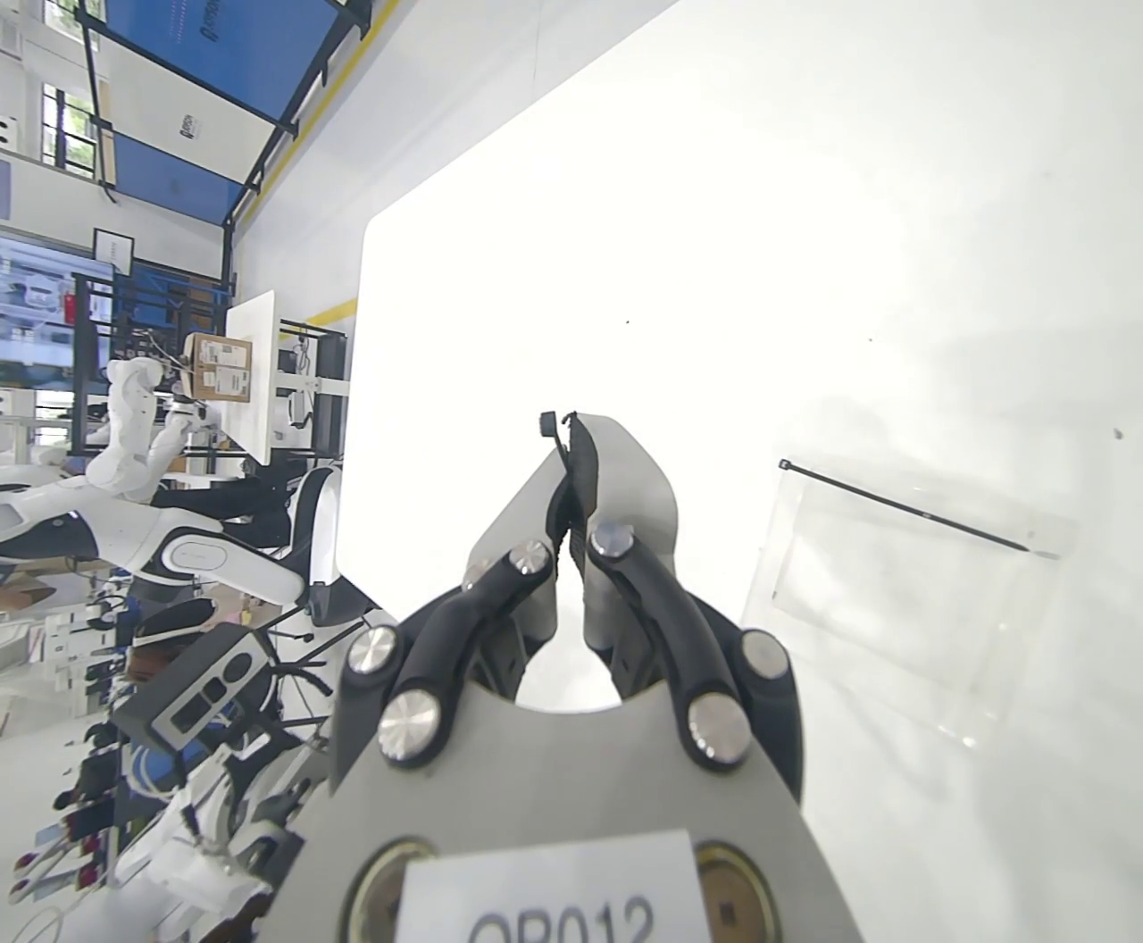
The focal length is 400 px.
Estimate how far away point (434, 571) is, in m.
0.480
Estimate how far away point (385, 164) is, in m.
2.057
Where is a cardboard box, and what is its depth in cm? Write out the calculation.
Location: (216, 371)
Opposite edges: (216, 400), (218, 335)
Apparent size = √((218 - 216)² + (400 - 335)²) = 65 px
Physical size ≈ 23.0 cm
Distance = focal length · physical size / apparent size = 400 · 23.0 / 65 = 141.5 cm
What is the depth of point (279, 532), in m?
2.484
